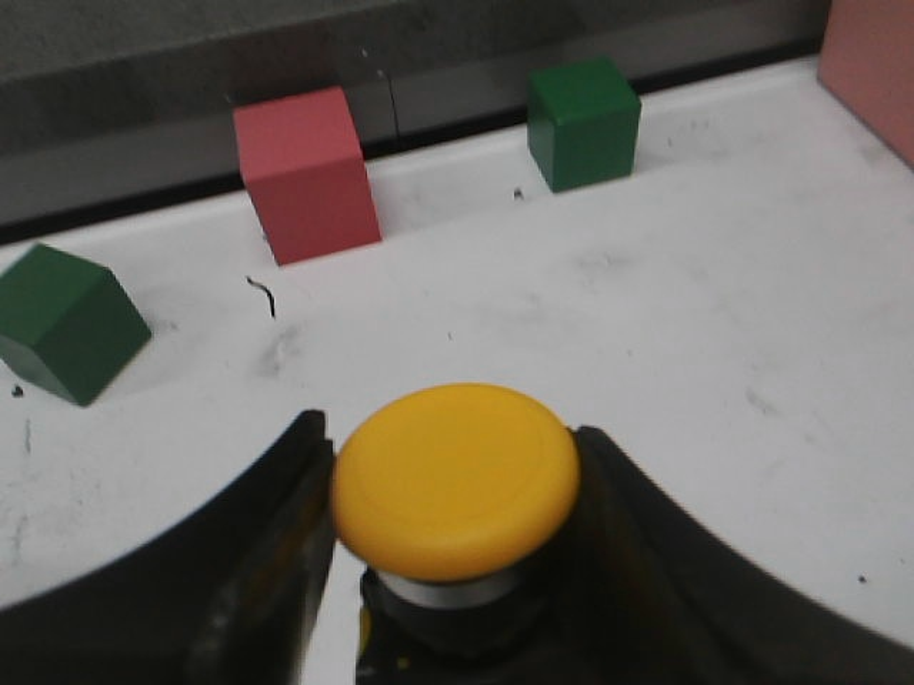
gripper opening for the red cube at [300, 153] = 60 mm
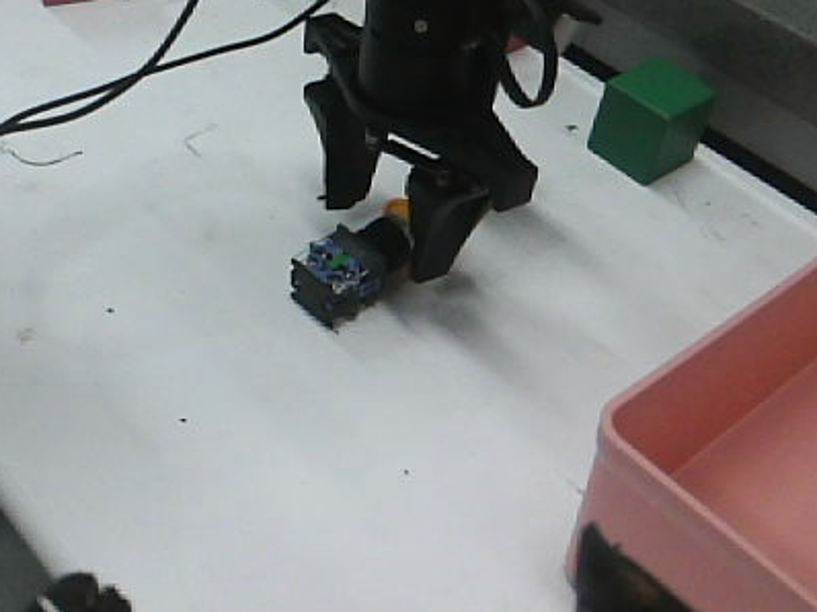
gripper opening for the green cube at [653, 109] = 64 mm
